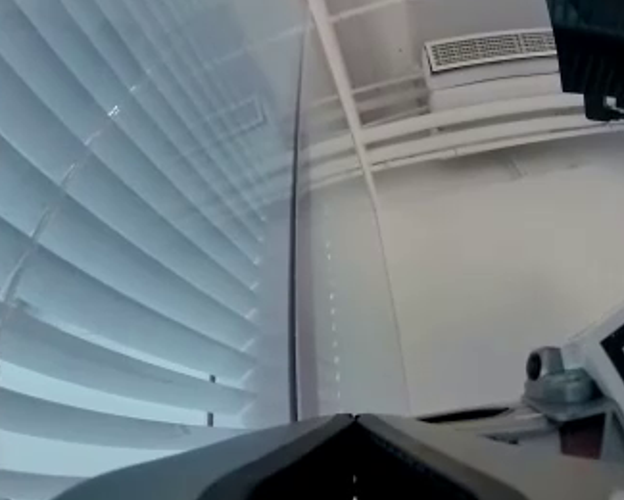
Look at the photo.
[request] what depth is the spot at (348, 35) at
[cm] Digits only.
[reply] 158.4
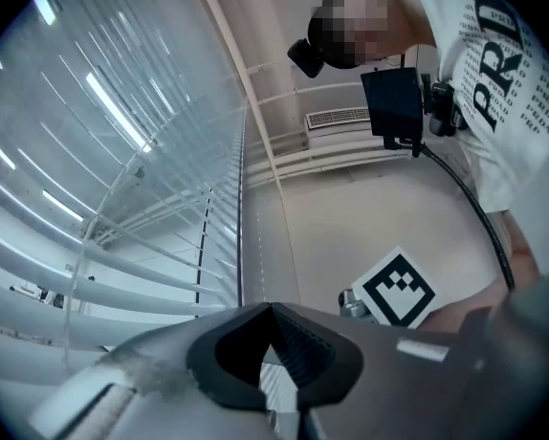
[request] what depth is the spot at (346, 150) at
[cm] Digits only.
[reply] 161.4
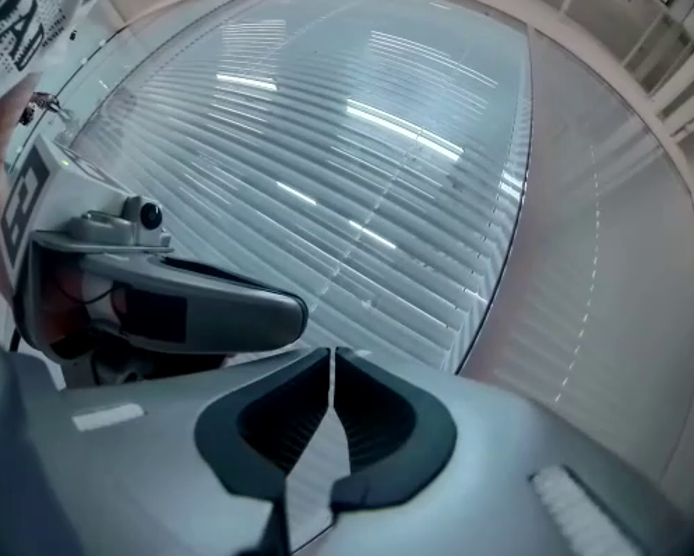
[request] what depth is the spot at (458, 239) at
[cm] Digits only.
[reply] 23.0
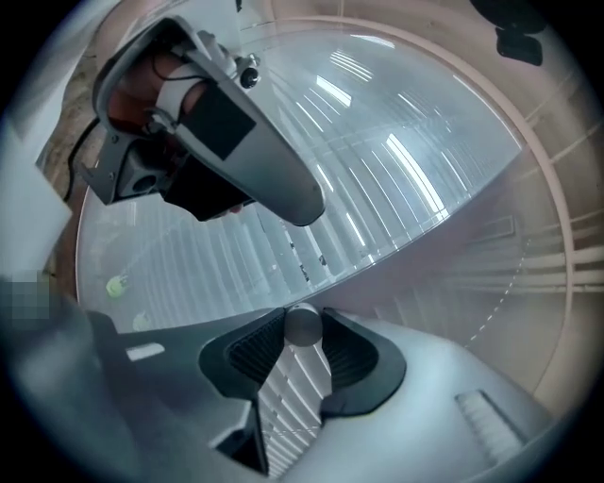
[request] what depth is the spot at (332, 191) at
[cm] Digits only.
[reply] 15.6
